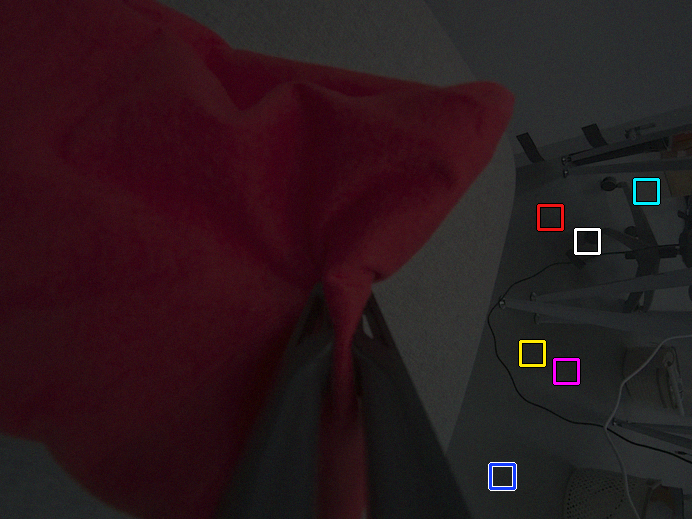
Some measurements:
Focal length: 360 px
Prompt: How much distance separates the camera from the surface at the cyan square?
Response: Depth: 189 cm.

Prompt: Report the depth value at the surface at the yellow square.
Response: It's about 117 cm away.

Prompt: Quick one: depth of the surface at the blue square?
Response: It's 100 cm away.

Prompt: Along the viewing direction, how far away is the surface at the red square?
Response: I'd say 131 cm.

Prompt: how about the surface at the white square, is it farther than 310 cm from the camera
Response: Nope.

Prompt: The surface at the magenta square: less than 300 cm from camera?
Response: Yep.

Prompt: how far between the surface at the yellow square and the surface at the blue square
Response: 38 cm or so.

